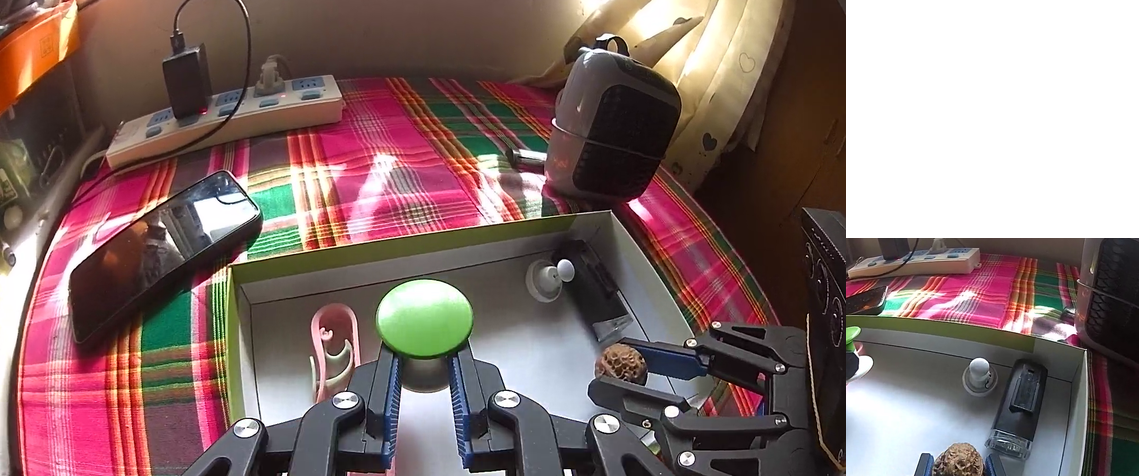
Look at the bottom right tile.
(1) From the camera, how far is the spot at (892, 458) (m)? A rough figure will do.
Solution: around 0.12 meters
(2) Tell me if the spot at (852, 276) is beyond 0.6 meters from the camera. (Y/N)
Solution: N
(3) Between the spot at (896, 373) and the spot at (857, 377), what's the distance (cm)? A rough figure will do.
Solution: around 4 centimeters
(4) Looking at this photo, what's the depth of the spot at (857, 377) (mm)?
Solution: around 136 millimeters
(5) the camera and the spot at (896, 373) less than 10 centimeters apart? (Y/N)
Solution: N
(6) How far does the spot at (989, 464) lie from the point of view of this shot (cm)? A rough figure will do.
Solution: around 10 centimeters
